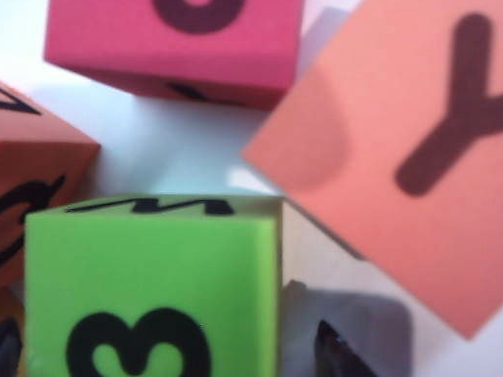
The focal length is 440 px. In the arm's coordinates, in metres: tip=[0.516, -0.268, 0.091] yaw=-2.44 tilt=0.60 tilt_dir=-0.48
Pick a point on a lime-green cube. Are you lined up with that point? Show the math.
Lime-green cube: pixel (152, 299)
Where the gripper would land if lowered vertically: (164, 337)
Error right in the picture: about 0.001 m
Error up in the picture: about 0.011 m
Picture right, in the arm's axes = (cos(yaw), sin(yaw)) = (cos(-2.44), sin(-2.44)) = (-0.764, -0.645)
Picture up, in the arm's axes = (-sin(yaw), cos(yaw)) = (0.645, -0.764)
Move = error right * picture right + error up * picture up = 0.001 * (-0.764, -0.645) + 0.011 * (0.645, -0.764) = (0.006, -0.009) m
Target = tip + move = (0.516, -0.268) + (0.006, -0.009) = (0.522, -0.277) m
Length of the move = sqrt(0.006^2 + (-0.009)^2) = 0.011 m
Lined up (within 0.02 m)? 0.011 < 0.02, so yes
